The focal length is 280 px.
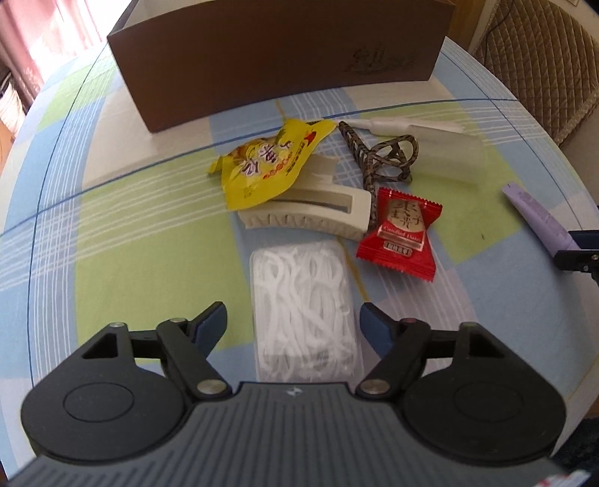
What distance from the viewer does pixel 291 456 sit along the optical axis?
40 millimetres

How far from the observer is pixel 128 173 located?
224 mm

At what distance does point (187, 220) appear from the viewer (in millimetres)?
203

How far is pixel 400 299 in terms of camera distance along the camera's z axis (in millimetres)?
174

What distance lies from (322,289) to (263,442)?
0.113 meters

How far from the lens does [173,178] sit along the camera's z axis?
0.221 m

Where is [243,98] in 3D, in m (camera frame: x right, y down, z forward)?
(-0.049, -0.138, 0.247)

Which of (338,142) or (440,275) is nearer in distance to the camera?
(440,275)

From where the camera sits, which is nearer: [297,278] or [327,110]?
[297,278]

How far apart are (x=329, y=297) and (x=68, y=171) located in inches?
11.85

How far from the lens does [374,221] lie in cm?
18.1

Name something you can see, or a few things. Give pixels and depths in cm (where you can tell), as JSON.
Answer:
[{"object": "cream hair clip", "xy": [318, 214], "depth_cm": 17.3}, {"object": "brown box", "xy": [277, 56], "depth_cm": 21.5}, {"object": "patterned clip", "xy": [378, 157], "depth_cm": 19.6}, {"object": "floss pick box", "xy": [305, 307], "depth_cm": 14.9}, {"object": "yellow packet", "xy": [270, 165], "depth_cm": 17.8}, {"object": "clear case", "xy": [446, 154]}]

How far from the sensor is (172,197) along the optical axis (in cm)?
21.3

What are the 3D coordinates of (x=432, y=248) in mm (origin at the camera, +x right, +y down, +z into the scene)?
(103, 7, 191)

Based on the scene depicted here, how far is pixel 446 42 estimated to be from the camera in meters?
0.353

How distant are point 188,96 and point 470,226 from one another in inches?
10.77

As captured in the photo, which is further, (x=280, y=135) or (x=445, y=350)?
(x=280, y=135)
